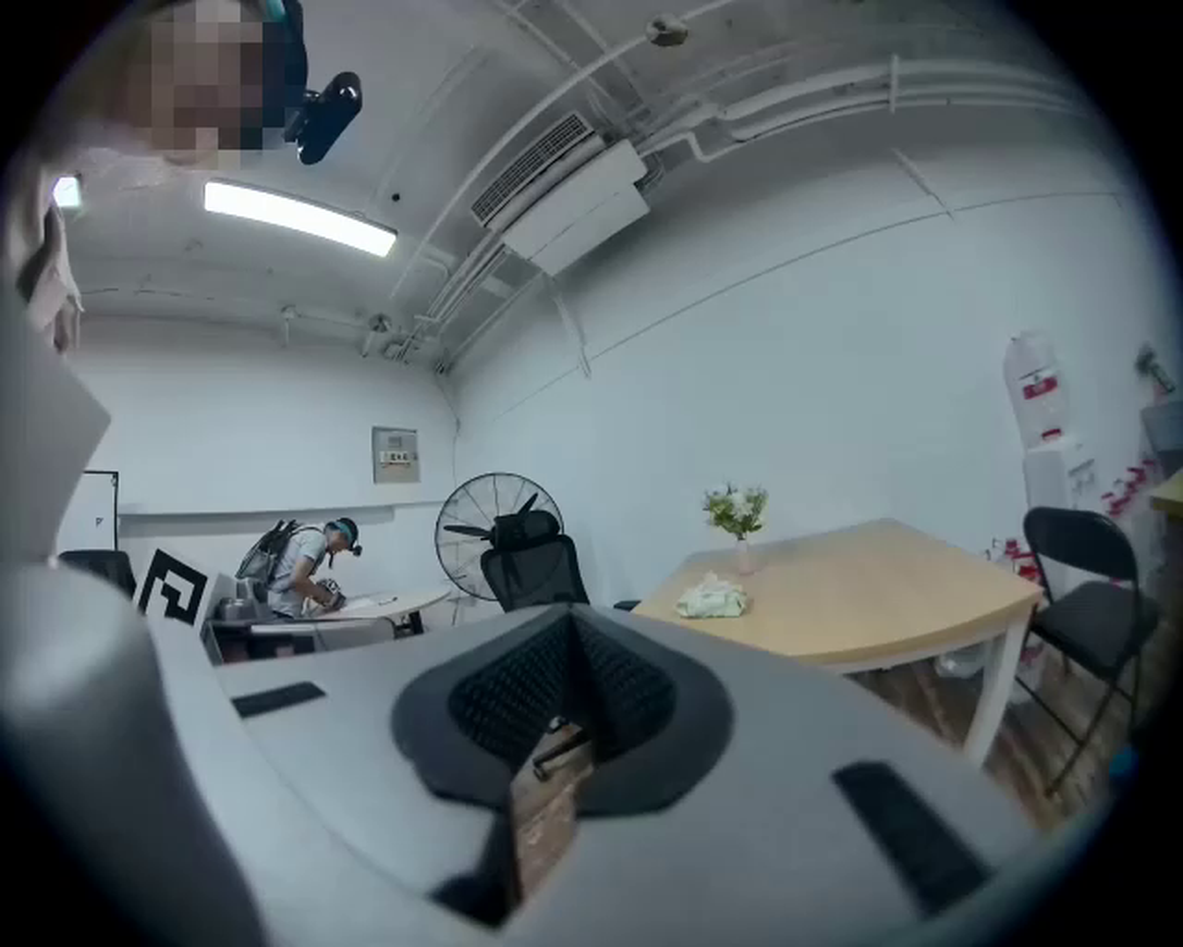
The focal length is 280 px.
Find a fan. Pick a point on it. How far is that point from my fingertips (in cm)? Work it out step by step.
Where the fingertips would meet: pixel (563, 602), depth ~ 10.7 cm
Fan: pixel (487, 511), depth ~ 159.4 cm
Forward = object depth - fingertip depth = 159.4 - 10.7 = 148.7 cm
Right of the fingertips ~ -54.4 cm
Down from the fingertips ~ 18.2 cm
Total distance = sqrt(forward**2 + right**2 + down**2) = sqrt(148.7**2 + (-54.4)**2 + 18.2**2) = 159.4 cm
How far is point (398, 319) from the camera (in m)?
2.148
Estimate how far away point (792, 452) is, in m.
1.156
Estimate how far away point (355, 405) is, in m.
2.136
